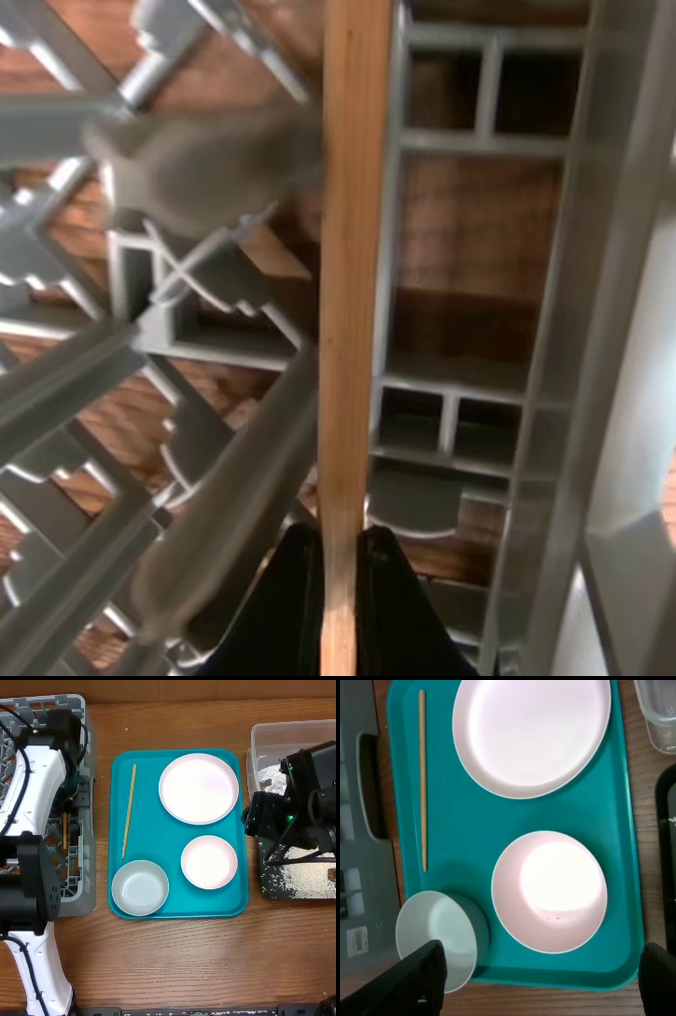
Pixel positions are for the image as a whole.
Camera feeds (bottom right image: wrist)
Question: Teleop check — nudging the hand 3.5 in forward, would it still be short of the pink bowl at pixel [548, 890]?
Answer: yes

